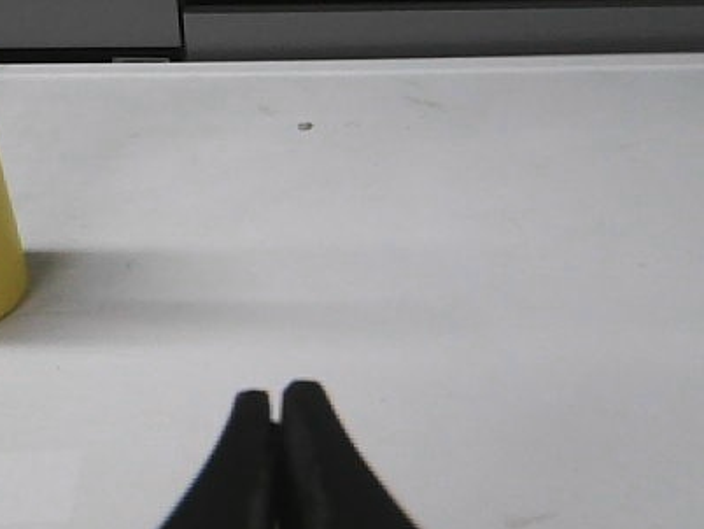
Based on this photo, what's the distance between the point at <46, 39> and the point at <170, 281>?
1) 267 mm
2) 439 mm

1) 267 mm

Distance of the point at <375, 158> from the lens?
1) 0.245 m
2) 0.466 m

2) 0.466 m

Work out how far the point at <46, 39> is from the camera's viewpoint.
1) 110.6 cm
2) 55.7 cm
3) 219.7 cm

2) 55.7 cm

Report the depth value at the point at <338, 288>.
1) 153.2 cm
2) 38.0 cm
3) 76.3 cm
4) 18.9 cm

2) 38.0 cm

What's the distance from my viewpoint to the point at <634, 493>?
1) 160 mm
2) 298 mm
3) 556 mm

2) 298 mm

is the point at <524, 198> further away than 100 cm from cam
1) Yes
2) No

2) No

